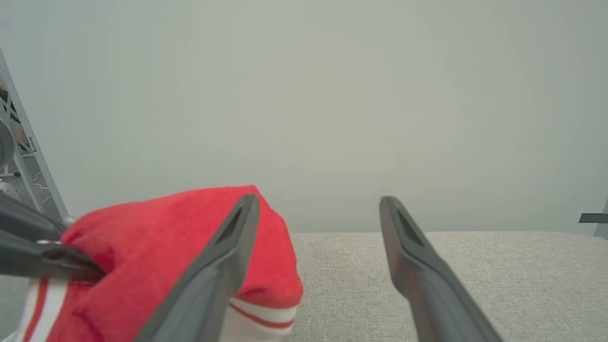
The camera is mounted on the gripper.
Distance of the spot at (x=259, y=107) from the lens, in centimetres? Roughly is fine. 53 cm
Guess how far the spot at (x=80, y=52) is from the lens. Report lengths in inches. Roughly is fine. 21 in
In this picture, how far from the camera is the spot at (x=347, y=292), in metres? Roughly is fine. 0.29 m
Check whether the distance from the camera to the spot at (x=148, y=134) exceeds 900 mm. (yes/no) no
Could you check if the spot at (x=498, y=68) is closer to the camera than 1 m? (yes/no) yes
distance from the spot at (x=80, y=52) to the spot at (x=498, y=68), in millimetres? 704 mm
